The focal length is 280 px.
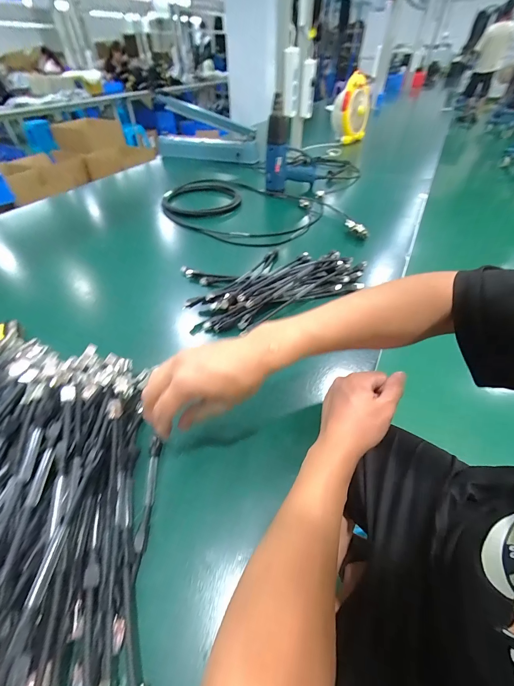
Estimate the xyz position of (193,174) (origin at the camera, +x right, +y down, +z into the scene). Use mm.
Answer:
(-340, -898, 1511)

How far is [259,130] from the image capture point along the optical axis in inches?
51.41

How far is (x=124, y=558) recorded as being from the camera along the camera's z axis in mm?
271

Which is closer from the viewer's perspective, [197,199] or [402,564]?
[402,564]

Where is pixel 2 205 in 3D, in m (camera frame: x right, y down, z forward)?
(-1.688, -0.914, 1.883)

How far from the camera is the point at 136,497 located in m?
0.326

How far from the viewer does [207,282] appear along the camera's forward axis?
2.043 feet

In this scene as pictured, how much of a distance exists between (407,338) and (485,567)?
0.244m

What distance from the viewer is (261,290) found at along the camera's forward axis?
0.567m

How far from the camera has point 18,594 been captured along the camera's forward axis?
22.5 cm

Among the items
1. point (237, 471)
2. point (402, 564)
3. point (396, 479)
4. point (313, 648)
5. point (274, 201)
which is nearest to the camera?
point (313, 648)

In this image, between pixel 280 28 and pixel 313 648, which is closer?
pixel 313 648

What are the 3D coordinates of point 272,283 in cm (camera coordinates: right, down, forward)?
(3.3, -12.4, 59.1)

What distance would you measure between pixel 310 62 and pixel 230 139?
0.434 meters

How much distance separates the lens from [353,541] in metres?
0.708

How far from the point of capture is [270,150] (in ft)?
3.035

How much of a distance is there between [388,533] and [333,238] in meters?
0.697

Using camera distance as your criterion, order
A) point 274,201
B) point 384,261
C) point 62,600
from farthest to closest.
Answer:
point 384,261
point 274,201
point 62,600

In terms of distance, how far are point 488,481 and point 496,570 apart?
0.760 feet

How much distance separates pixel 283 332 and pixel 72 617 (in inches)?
12.66

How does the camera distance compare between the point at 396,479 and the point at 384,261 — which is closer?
the point at 396,479

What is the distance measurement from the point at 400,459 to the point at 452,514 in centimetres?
15.9

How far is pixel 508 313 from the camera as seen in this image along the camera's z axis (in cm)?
27.5
